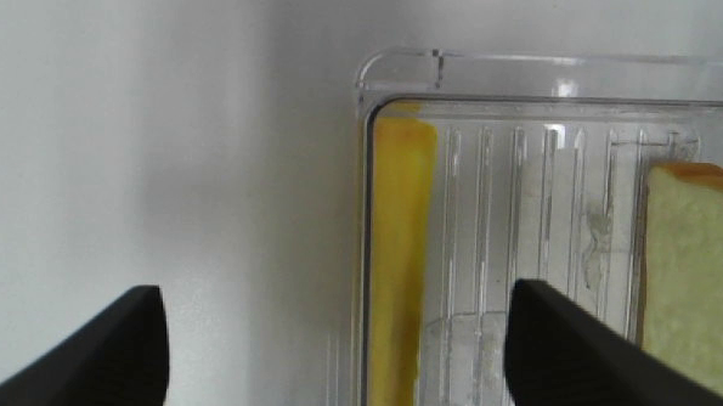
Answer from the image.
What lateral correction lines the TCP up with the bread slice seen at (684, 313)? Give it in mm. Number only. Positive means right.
110
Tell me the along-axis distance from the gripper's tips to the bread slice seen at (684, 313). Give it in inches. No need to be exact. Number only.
2
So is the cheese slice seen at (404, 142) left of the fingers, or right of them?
right
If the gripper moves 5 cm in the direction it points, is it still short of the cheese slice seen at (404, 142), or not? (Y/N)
N
